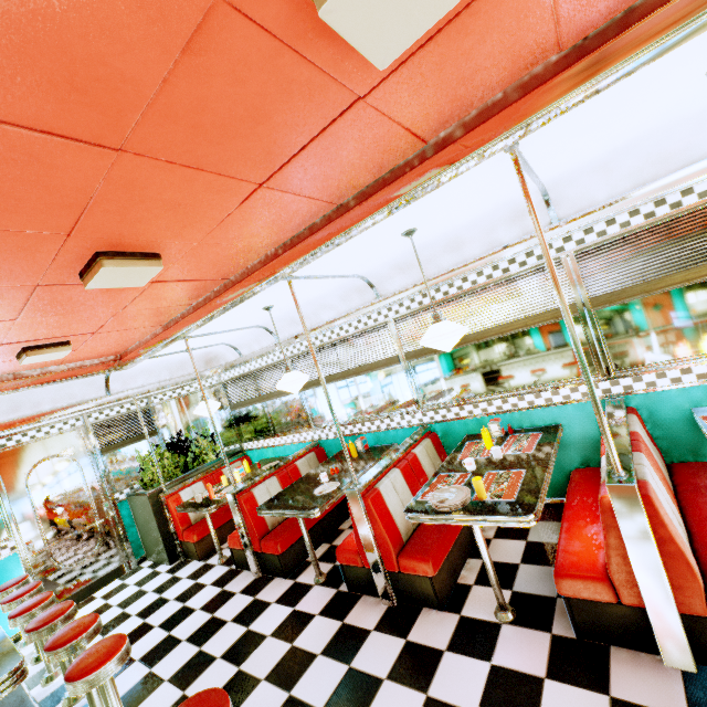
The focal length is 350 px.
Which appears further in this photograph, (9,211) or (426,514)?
(426,514)

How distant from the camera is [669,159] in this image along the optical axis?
8.89 ft

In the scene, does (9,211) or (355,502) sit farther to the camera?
(355,502)

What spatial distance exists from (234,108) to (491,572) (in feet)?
10.7

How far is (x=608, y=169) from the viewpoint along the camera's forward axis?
9.38ft

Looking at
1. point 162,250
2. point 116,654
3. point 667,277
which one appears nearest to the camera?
point 162,250

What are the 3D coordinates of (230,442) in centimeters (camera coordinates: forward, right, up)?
(709, -247, -178)

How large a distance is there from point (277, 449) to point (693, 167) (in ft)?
20.3

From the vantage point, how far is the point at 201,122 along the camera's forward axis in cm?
129

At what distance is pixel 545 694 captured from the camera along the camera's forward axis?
2.08 meters

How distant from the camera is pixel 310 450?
5.51 metres

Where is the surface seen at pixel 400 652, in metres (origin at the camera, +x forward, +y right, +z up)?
(2.67, 0.35, -2.26)

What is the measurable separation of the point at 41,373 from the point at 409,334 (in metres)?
4.32

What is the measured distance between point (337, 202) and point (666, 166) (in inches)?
103

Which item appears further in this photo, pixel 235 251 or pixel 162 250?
pixel 235 251

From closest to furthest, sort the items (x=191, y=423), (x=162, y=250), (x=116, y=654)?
(x=162, y=250)
(x=116, y=654)
(x=191, y=423)

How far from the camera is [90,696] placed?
9.44 feet

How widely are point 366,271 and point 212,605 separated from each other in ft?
13.9

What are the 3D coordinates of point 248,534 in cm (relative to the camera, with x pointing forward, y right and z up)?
(437, -130, -223)

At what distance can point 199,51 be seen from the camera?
1026 millimetres

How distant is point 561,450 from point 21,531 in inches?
281

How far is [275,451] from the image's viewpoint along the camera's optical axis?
6352 mm

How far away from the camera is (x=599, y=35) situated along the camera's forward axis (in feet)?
4.85
